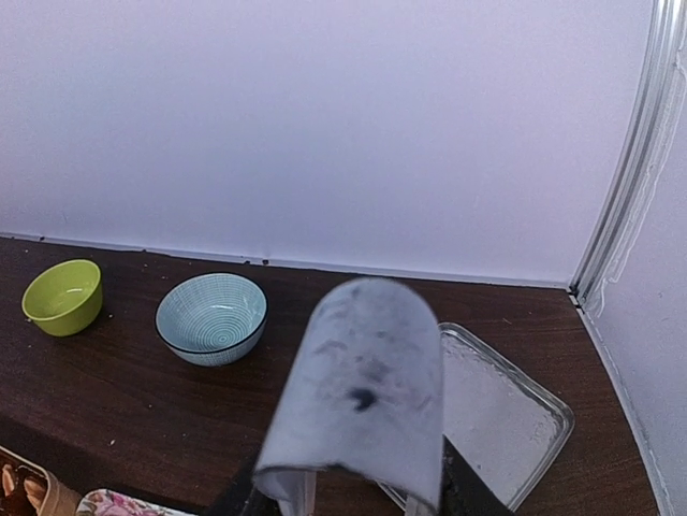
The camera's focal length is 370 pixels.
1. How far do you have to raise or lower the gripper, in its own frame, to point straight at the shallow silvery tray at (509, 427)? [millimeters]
Down: 178mm.
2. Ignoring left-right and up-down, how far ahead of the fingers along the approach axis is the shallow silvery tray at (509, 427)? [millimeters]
143mm.
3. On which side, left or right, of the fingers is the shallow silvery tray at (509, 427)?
Right.
